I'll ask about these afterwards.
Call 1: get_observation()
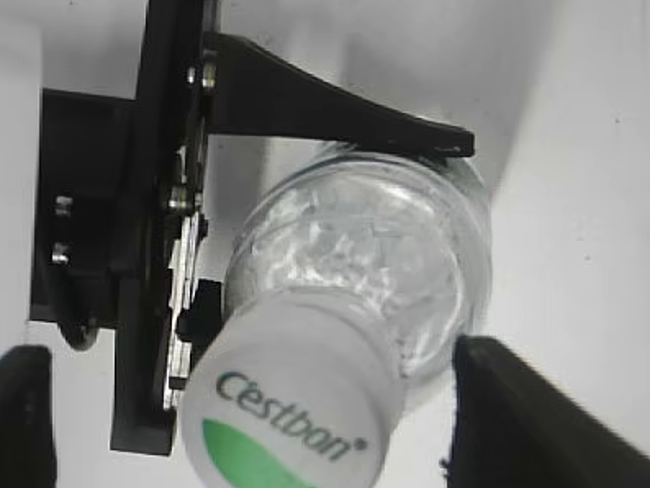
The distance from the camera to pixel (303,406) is 12 cm.
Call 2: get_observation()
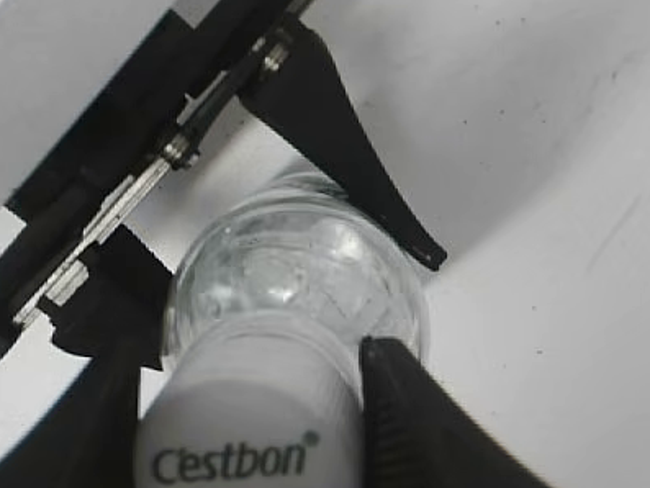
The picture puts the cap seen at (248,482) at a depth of 10 cm.
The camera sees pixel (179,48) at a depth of 19 cm.
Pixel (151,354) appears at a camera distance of 21 cm.
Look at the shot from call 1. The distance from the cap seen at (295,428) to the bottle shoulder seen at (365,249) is 6 cm.
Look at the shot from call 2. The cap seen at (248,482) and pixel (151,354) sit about 11 cm from each other.
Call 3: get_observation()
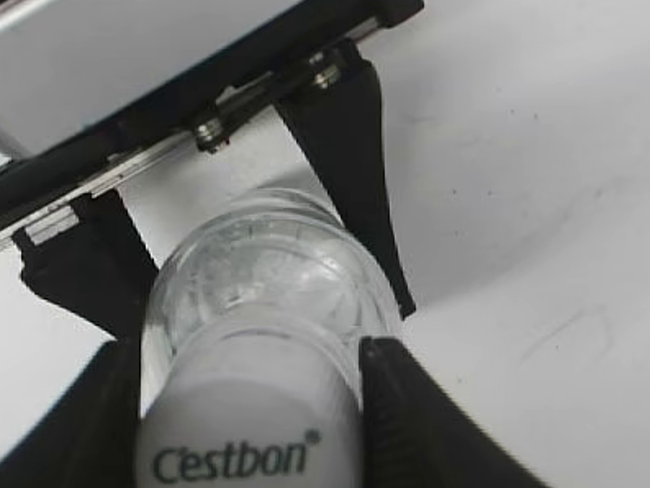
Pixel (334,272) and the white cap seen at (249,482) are 6 cm apart.
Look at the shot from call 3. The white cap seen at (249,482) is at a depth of 10 cm.
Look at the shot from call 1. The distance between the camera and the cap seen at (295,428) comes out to 12 cm.
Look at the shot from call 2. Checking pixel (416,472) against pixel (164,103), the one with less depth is pixel (416,472).
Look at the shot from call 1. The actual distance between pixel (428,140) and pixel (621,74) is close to 8 cm.
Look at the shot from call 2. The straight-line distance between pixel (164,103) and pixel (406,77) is 11 cm.
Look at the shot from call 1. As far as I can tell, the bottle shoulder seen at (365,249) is 17 cm from the camera.
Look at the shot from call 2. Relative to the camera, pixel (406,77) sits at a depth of 27 cm.
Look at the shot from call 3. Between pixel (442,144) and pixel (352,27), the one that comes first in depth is pixel (352,27).
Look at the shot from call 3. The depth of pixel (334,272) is 16 cm.
